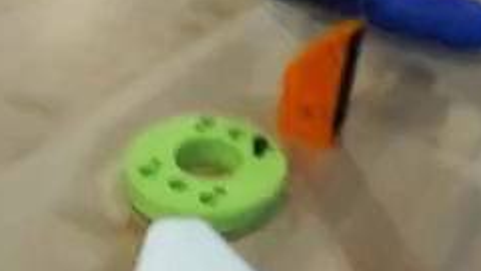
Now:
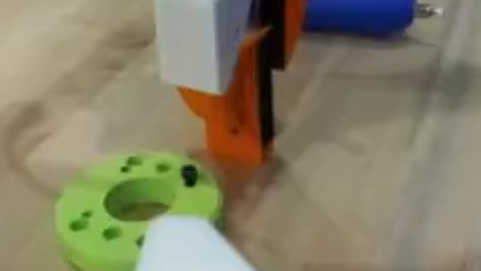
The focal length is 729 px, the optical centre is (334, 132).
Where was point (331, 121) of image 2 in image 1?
[399, 122]
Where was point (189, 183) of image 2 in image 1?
[257, 153]
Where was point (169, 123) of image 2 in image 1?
[246, 93]
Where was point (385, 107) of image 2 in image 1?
[454, 119]
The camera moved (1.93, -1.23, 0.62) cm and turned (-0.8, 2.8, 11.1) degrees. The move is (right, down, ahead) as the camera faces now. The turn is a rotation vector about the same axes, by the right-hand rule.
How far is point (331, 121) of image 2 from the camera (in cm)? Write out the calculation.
In image 1: (399, 122)
Lens distortion: small
Without the rotation = (399, 122) rotated by (0.8, -2.8, -11.1) degrees = (359, 103)
Disparity in x = 359 - 331 = 28 px
Pixels from centre = 359 - 334 = 25 px
Depth = (focal length · move right - pixels from centre · move ahead) / disparity = (729 · 1.93 - 25 · 0.62) / 28 = (1406.97 - 15.5) / 28 = 1391.47 / 28 = 49.7 cm
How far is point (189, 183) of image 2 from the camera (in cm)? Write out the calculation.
In image 1: (257, 153)
Lens distortion: small
Without the rotation = (257, 153) rotated by (0.8, -2.8, -11.1) degrees = (226, 161)
Disparity in x = 226 - 189 = 37 px
Pixels from centre = 226 - 334 = -108 px
Depth = (focal length · move right - pixels from centre · move ahead) / disparity = (729 · 1.93 - (-108) · 0.62) / 37 = (1406.97 - (-66.96)) / 37 = 1473.93 / 37 = 39.8 cm
